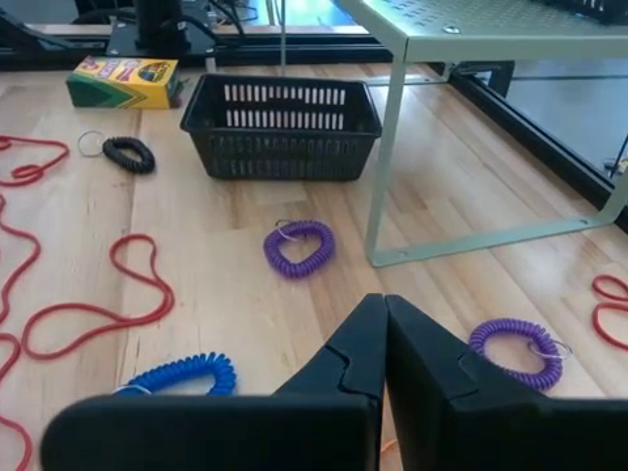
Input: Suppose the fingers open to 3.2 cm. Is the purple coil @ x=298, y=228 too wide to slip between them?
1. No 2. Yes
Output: 2.
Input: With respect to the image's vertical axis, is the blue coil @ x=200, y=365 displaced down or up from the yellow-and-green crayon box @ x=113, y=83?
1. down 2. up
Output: 1.
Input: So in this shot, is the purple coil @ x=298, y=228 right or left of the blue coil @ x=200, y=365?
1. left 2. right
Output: 2.
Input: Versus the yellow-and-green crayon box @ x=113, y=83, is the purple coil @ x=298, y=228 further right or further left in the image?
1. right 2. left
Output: 1.
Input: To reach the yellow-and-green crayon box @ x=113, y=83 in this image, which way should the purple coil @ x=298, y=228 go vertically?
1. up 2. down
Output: 1.
